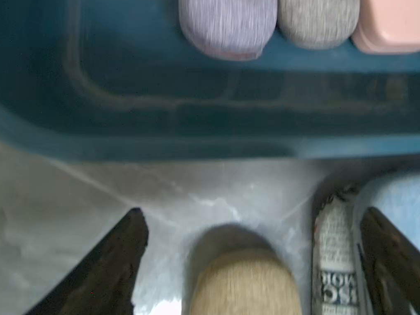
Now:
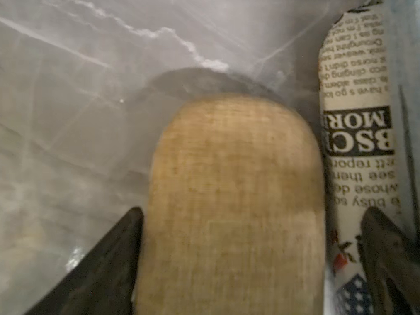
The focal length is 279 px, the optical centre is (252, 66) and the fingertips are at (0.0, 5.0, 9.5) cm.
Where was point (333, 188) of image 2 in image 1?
out of view
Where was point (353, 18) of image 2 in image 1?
[340, 205]
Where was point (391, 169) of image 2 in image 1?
out of view
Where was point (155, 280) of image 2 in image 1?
out of view
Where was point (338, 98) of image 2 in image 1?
[329, 262]
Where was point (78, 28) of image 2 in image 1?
[164, 201]
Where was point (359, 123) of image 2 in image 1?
[341, 282]
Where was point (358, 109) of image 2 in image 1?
[341, 272]
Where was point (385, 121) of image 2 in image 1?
[358, 286]
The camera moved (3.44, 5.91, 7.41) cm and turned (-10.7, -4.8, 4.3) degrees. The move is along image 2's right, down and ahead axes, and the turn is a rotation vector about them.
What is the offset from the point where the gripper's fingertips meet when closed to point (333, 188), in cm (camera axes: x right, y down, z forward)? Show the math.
Match in image 1: out of view, so can't triangulate
Estimated depth ≈ 9.7 cm
Right of the camera ≈ 2.8 cm
Down from the camera ≈ 3.9 cm
Offset = (right, down, depth) - fingertips = (2.8, 3.9, 9.7) - (0.0, 5.0, 9.5) = (2.8, -1.1, 0.2) cm
Between the fingers? maybe
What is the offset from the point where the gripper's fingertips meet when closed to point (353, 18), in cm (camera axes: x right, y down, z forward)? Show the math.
Match in image 1: (340, 205)
Lens distortion: small, but non-square pixels can throw off triangulation
Estimated depth ≈ 10.2 cm
Right of the camera ≈ 3.7 cm
Down from the camera ≈ -1.6 cm
Offset = (right, down, depth) - fingertips = (3.7, -1.6, 10.2) - (0.0, 5.0, 9.5) = (3.7, -6.6, 0.7) cm
Between the fingers? no
